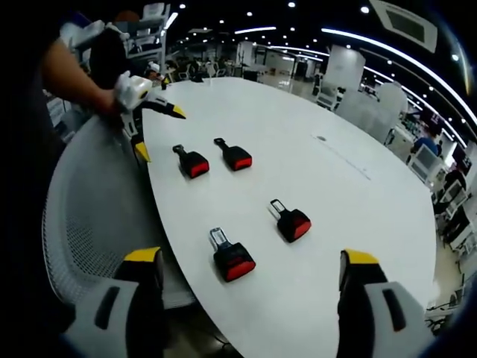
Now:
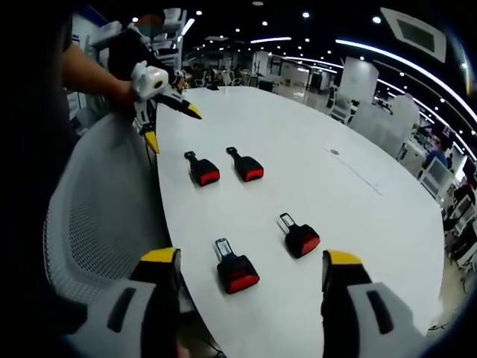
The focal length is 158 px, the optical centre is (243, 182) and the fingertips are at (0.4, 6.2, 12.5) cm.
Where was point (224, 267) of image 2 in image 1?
[220, 256]
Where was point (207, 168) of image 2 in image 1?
[196, 160]
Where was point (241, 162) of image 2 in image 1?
[230, 152]
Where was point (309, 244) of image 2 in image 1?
[301, 228]
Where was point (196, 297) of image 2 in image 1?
[195, 289]
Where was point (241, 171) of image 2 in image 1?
[229, 161]
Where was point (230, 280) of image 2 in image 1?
[227, 268]
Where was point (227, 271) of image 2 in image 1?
[224, 259]
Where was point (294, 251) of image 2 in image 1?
[286, 236]
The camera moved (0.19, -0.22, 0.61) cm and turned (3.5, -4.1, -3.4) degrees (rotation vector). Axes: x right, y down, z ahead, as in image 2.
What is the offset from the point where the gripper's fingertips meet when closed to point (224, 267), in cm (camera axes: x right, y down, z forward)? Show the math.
Match in image 1: (220, 256)
Lens distortion: too large to triangulate
Depth ~ 19.4 cm
Right of the camera ~ -2.6 cm
Down from the camera ~ 11.7 cm
Offset = (right, down, depth) - fingertips = (-2.6, 11.7, 19.4) - (0.4, 6.2, 12.5) = (-3.0, 5.5, 6.9) cm
If I closed now, would that point be between the fingertips? no
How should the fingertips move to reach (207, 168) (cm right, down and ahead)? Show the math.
Match in image 1: (196, 160)
Lens distortion: small
With the camera's turn undone = (196, 160) rotated by (-3.5, 4.1, 3.4) degrees = (209, 168)
Parallax in x = 209 - 207 = 2 px, too small to triangulate
Depth ~ 34.0 cm
Right of the camera ~ -7.9 cm
Down from the camera ~ -3.2 cm
Offset = (right, down, depth) - fingertips = (-7.9, -3.2, 34.0) - (0.4, 6.2, 12.5) = (-8.3, -9.4, 21.5) cm
If I closed now, would that point be between the fingertips? no
